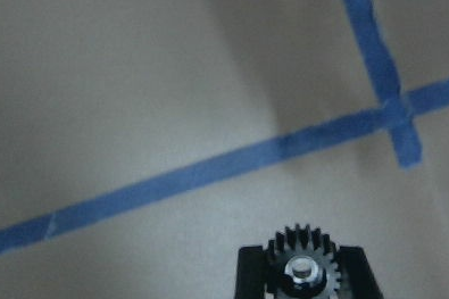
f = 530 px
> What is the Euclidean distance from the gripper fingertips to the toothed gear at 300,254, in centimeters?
It measures 2.3 cm.
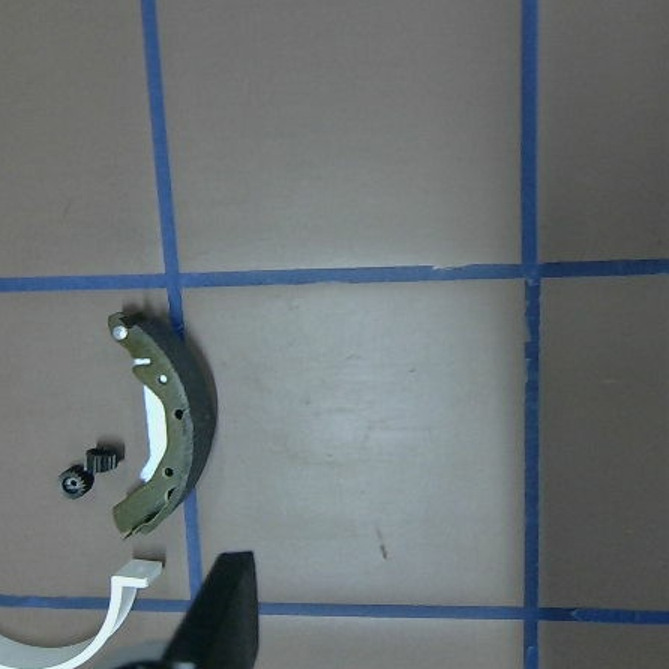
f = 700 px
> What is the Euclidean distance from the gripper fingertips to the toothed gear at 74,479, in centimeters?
It measures 42.3 cm.
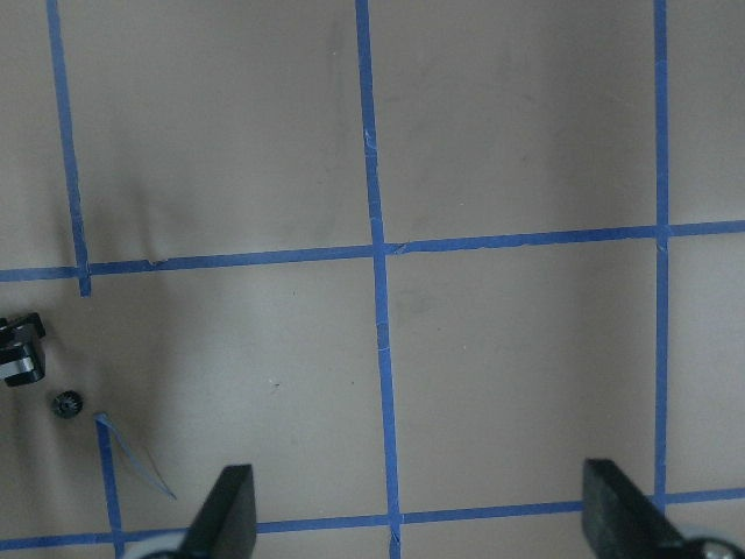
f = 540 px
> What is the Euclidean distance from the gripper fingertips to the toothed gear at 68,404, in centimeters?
It measures 40.2 cm.
